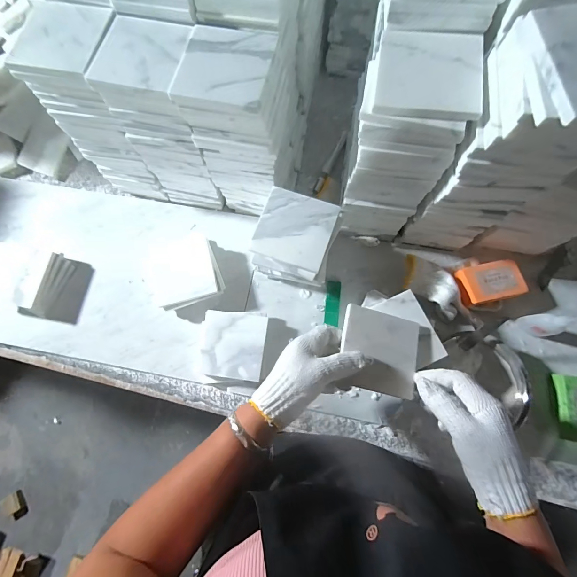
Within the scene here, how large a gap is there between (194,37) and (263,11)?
0.273 ft

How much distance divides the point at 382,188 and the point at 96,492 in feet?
4.925

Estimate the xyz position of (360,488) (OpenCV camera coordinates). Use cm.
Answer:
(7.6, 21.1, 32.1)

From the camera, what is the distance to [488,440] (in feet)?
0.979

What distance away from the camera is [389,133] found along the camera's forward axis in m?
0.314

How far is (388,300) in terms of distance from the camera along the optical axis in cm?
42.9

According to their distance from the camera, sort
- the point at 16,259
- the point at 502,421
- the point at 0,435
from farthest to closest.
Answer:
the point at 0,435 > the point at 16,259 > the point at 502,421

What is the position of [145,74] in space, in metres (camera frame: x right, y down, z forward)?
(-0.157, -0.235, 0.335)

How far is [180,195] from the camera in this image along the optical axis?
561 mm

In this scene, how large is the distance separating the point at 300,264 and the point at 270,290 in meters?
0.139

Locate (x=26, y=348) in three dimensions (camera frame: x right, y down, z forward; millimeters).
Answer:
(-467, 107, 545)

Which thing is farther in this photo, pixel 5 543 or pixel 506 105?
pixel 5 543

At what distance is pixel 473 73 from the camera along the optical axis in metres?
0.292

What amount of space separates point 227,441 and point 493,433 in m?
0.269

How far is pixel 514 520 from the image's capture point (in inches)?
11.14

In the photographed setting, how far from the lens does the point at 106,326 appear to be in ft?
1.751

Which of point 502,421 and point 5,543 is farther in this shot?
point 5,543

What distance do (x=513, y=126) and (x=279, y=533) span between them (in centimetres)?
36.5

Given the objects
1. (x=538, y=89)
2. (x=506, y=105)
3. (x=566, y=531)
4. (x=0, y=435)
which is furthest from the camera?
(x=0, y=435)

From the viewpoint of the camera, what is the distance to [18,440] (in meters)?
1.264

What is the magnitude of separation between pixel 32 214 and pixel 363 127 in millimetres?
620

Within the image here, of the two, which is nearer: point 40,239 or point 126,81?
point 126,81

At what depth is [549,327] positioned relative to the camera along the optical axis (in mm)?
445
